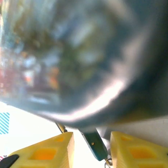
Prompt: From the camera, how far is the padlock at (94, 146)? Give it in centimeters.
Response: 9.6

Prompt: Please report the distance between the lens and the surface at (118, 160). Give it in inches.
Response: 2.7

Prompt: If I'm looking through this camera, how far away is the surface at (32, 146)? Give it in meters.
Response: 0.071

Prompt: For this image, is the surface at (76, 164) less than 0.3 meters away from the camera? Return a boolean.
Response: true

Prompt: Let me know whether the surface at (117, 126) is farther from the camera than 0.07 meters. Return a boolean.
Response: true

